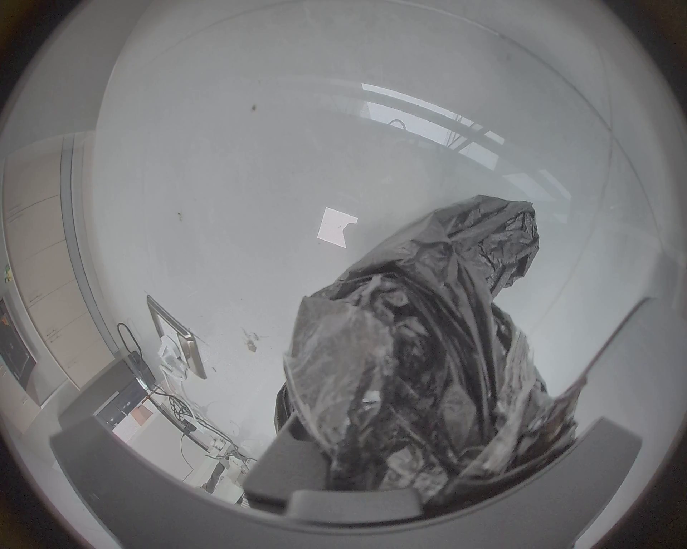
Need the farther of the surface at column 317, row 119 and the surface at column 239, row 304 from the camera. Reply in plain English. That's the surface at column 239, row 304.
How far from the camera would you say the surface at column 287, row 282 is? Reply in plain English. 25.8 centimeters or so.
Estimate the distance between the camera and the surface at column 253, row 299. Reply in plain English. About 27.9 centimeters.
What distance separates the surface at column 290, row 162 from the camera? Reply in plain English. Estimated at 20.6 centimeters.
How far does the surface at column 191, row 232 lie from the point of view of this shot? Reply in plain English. 26.7 centimeters.
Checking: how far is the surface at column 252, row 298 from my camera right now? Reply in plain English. Around 28.0 centimeters.
